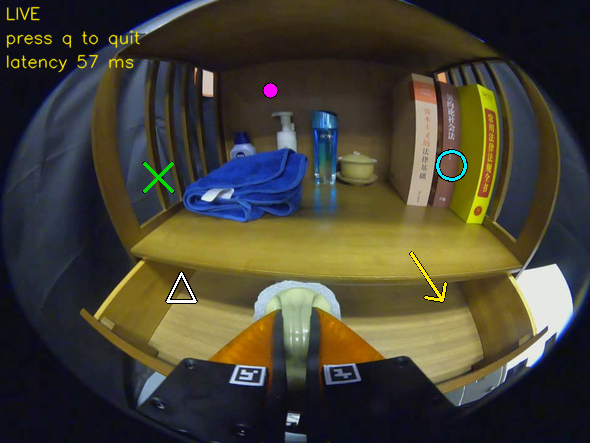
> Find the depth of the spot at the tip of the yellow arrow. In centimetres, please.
Maybe 26.2 centimetres.
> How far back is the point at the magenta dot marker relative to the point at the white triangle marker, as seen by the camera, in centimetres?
Roughly 9.3 centimetres farther from the camera.
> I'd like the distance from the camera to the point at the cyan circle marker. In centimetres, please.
28.0 centimetres from the camera.
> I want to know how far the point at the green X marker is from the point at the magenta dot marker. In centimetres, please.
Approximately 36.1 centimetres.
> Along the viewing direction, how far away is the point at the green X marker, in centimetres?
Around 30.3 centimetres.
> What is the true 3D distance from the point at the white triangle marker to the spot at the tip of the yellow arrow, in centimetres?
~47.4 centimetres
